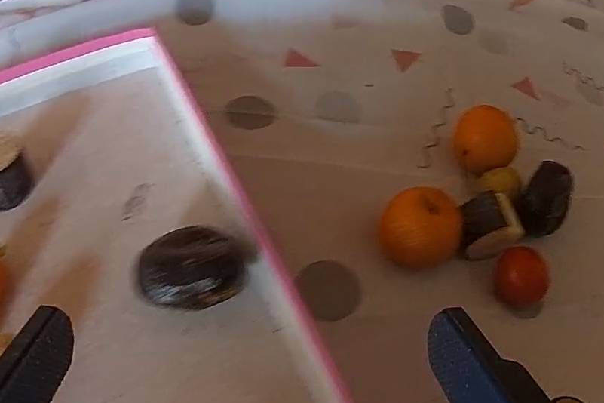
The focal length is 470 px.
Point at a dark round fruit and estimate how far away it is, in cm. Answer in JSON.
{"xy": [190, 268], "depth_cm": 17.5}
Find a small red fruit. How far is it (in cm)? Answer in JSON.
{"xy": [522, 275], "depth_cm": 19.2}
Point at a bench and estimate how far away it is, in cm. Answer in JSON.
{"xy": [405, 74], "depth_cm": 31.6}
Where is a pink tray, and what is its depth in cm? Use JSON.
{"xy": [254, 226], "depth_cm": 19.1}
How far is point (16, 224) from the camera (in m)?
0.225
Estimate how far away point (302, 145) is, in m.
0.266
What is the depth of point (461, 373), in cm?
8.9
